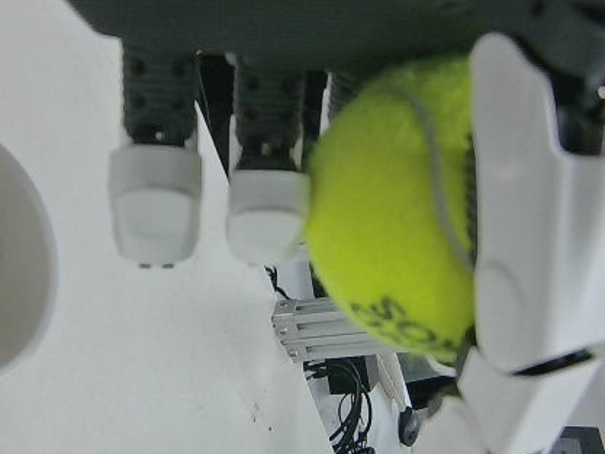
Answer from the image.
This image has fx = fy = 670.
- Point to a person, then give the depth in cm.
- I can't find the person in this picture.
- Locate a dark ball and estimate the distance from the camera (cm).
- I can't answer that: there isn't a dark ball in the photo.
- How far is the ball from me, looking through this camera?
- 10.5 centimetres.
